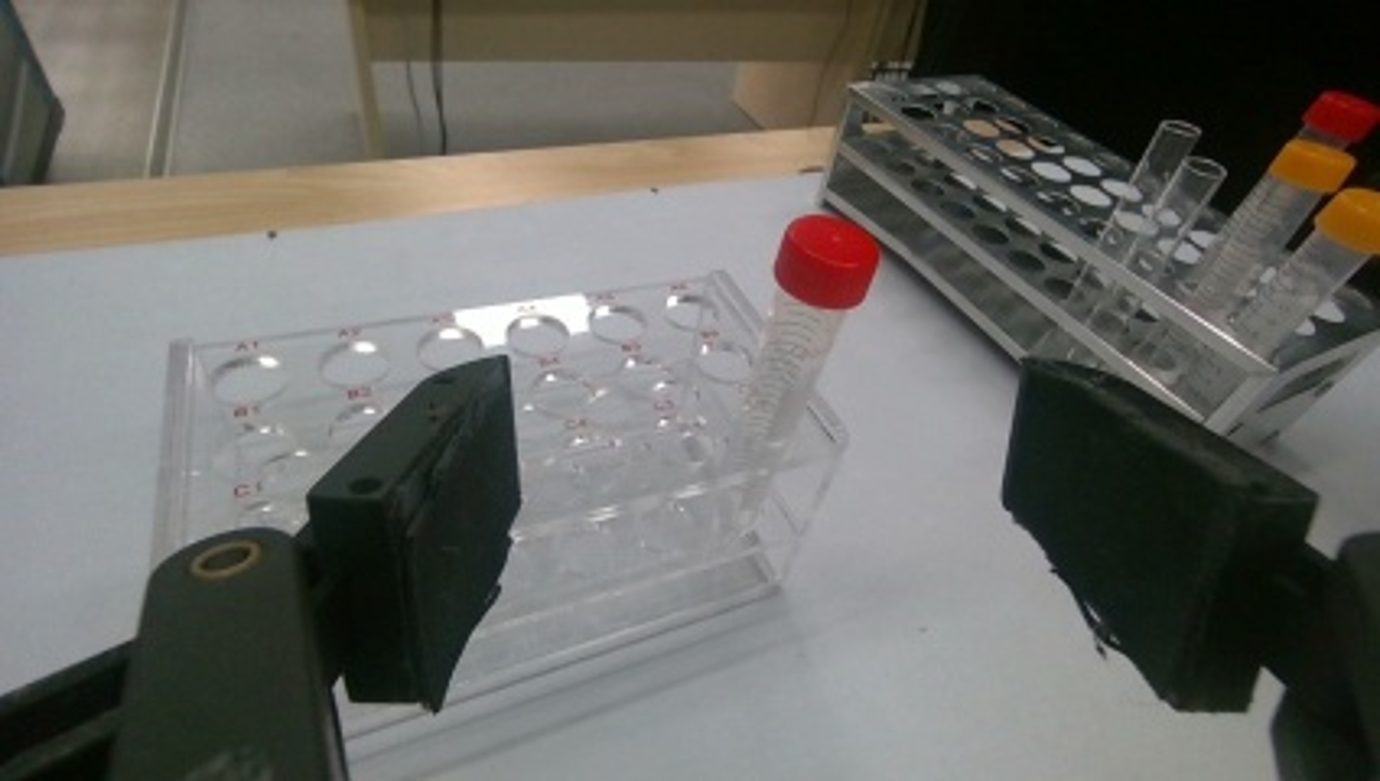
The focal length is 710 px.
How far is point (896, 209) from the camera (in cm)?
39.2
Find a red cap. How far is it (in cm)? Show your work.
Position in the image: (825, 258)
Endpoints: (783, 248), (869, 276)
Size in the image = √((869 - 783)² + (276 - 248)²) = 90 px
True size ≈ 1.9 cm
Distance from the camera = focal length × true size / size in the image = 710 × 1.9 / 90 = 15.0 cm
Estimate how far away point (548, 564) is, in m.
0.187
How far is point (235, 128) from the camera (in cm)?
175.0
